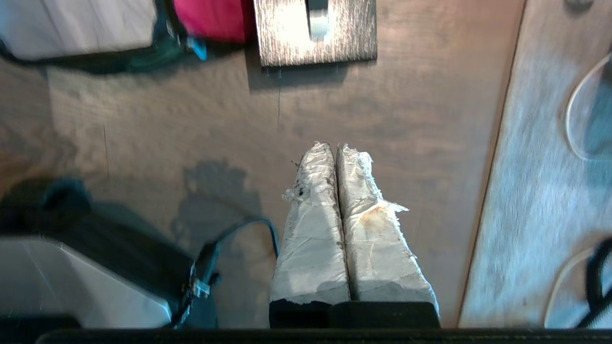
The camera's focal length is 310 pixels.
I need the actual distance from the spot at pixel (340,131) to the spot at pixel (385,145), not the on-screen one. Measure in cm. 9.7 centimeters
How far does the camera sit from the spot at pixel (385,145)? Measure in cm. 61.1 centimeters
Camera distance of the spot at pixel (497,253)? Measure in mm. 742 millimeters
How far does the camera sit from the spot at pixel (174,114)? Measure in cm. 54.1 centimeters
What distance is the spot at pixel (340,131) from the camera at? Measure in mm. 591 millimeters
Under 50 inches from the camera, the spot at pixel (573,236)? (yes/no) Yes
